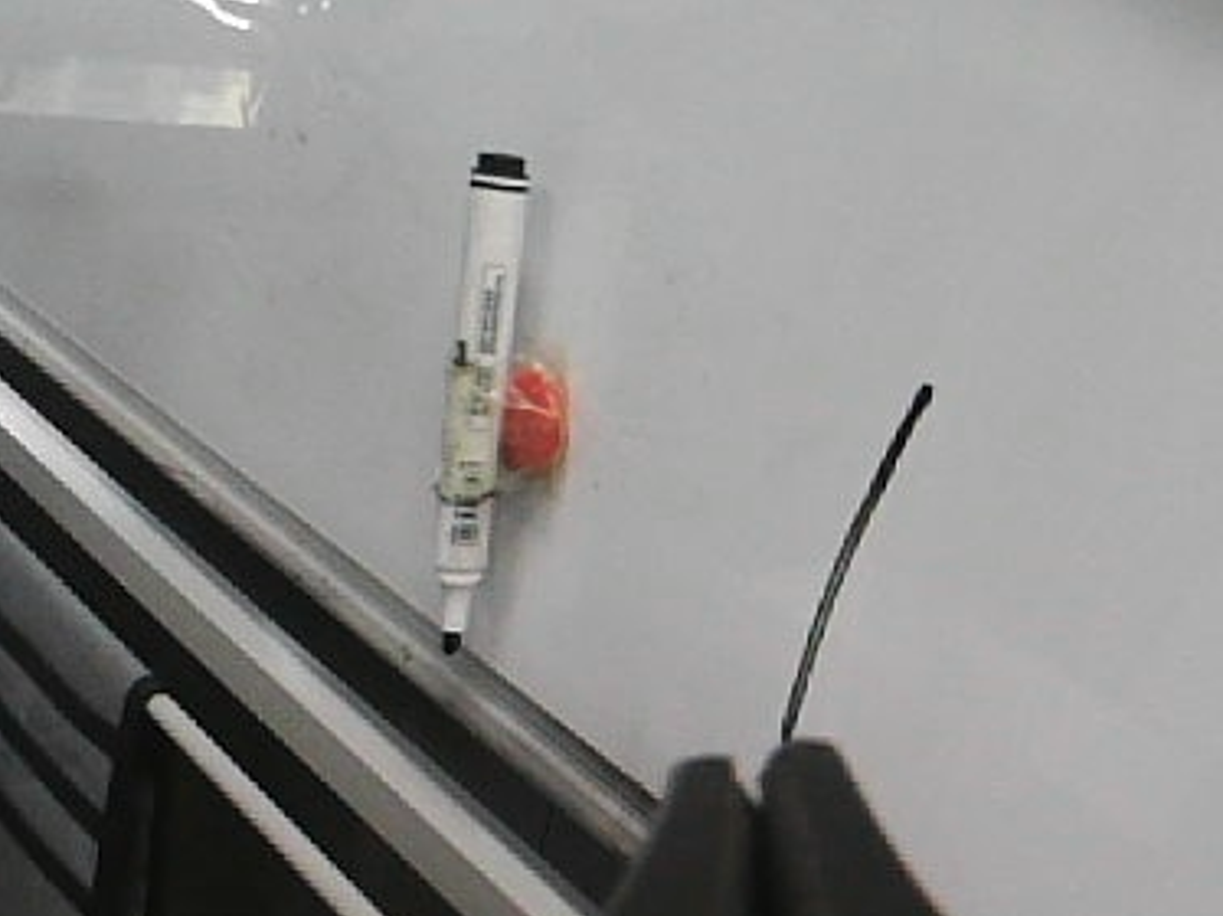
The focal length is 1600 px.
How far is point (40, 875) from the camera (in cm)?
69.1
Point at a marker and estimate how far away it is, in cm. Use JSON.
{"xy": [498, 207], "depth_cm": 41.1}
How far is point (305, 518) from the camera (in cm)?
53.1
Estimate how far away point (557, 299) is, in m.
0.43
